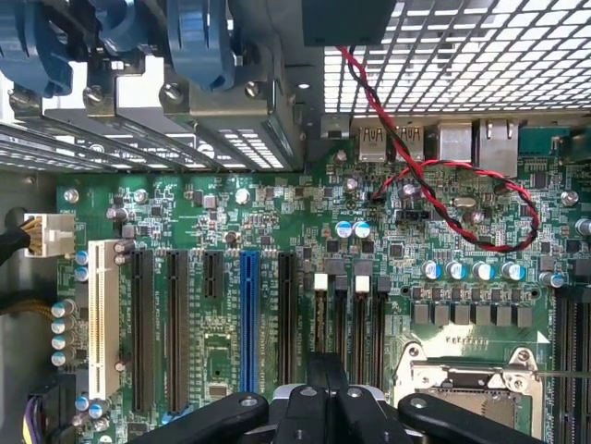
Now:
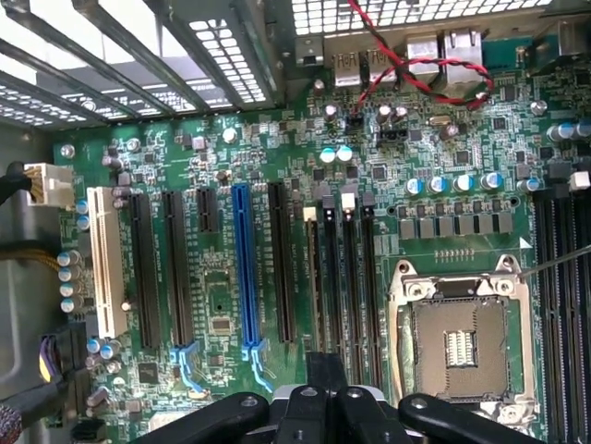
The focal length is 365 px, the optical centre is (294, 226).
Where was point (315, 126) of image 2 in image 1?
[333, 195]
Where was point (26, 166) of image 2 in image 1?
[26, 216]
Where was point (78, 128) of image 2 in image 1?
[84, 173]
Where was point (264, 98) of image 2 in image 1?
[282, 166]
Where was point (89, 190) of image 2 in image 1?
[90, 243]
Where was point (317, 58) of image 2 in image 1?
[342, 134]
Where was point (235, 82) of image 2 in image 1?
[252, 156]
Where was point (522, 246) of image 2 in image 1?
[539, 340]
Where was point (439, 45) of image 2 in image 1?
[473, 133]
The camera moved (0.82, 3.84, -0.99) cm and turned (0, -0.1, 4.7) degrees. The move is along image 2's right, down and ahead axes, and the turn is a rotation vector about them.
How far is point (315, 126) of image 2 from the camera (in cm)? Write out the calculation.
In image 1: (333, 195)
Lens distortion: small
Without the rotation = (333, 195) rotated by (0, 0.1, -4.7) degrees = (331, 192)
Shift in y = 192 - 126 = 66 px
Pixels from centre = 192 - 226 = -34 px
Depth = (focal length * move down - pixels from centre * move ahead) / shift = (365 * 3.84 - (-34) * (-0.99)) / 66 = (1401.6 - 33.66) / 66 = 1367.94 / 66 = 20.7 cm
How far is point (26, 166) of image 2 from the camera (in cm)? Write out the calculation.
In image 1: (26, 216)
Lens distortion: small
Without the rotation = (26, 216) rotated by (0, 0.1, -4.7) degrees = (27, 238)
Shift in y = 238 - 166 = 72 px
Pixels from centre = 238 - 226 = 12 px
Depth = (focal length * move down - pixels from centre * move ahead) / shift = (365 * 3.84 - 12 * (-0.99)) / 72 = (1401.6 - (-11.88)) / 72 = 1413.48 / 72 = 19.6 cm
